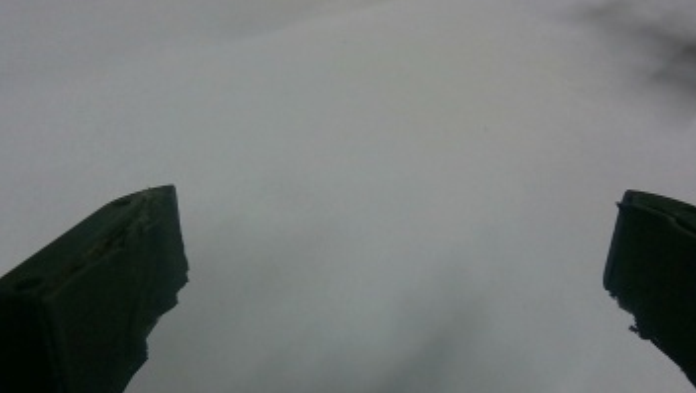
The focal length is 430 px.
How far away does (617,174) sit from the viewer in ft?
0.745

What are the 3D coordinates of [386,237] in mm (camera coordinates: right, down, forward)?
(15, 16, 168)

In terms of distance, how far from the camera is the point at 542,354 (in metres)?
0.152

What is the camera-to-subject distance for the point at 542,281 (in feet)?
0.564

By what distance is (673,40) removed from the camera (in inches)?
14.37

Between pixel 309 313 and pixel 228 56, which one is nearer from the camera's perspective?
pixel 309 313

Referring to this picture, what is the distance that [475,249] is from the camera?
17.4 cm

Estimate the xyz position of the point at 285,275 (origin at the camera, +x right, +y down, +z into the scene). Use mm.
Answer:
(-21, 27, 149)

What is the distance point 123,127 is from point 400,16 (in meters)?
0.188

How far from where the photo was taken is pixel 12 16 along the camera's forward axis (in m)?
0.198

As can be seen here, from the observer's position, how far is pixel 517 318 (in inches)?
6.25

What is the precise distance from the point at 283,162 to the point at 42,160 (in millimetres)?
87

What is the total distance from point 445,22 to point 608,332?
0.706ft

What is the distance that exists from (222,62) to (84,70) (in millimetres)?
60

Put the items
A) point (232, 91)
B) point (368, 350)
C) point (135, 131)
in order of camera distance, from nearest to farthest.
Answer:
point (368, 350), point (135, 131), point (232, 91)

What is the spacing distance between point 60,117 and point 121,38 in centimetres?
5.8

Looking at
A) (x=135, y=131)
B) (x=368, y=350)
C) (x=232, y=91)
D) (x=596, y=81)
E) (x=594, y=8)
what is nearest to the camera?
(x=368, y=350)

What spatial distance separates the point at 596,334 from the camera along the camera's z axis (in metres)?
0.162

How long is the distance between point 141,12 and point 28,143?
0.099 m

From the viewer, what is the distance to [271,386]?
126 mm

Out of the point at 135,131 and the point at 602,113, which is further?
the point at 602,113

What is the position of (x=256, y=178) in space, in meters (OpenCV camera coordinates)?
(-0.037, -0.007, 0.172)

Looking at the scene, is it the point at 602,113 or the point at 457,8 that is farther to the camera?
the point at 457,8
